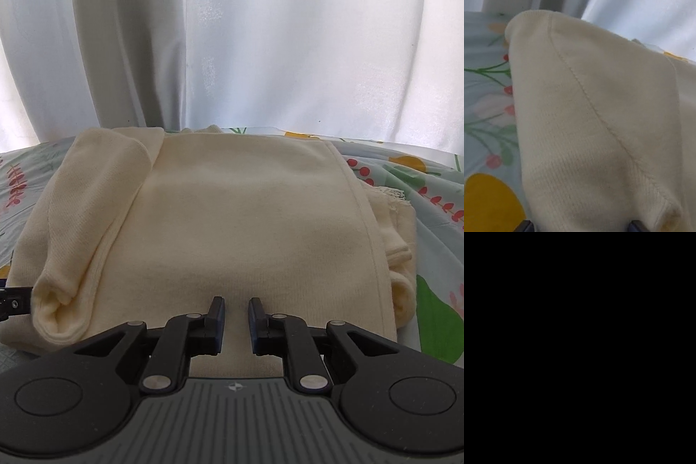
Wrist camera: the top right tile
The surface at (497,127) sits 21.1 cm from the camera.
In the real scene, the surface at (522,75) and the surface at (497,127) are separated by 4.6 cm, point to point.
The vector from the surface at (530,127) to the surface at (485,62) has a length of 13.1 cm.
